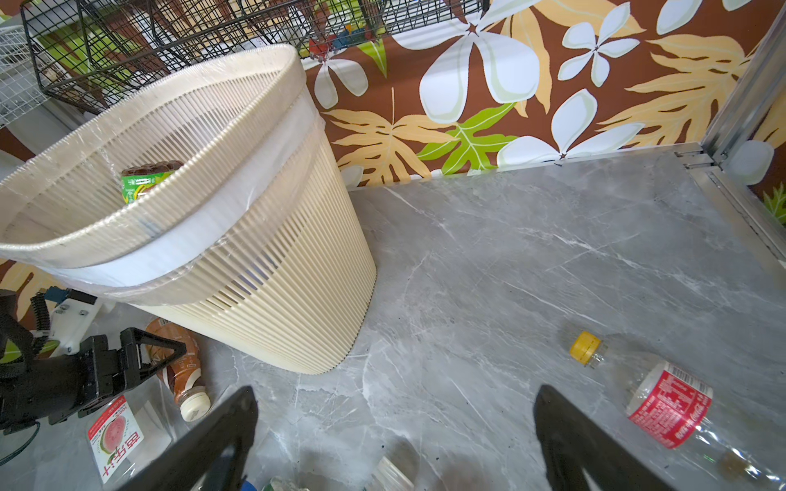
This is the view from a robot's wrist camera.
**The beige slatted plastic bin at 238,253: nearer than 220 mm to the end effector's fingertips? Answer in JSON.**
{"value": true}

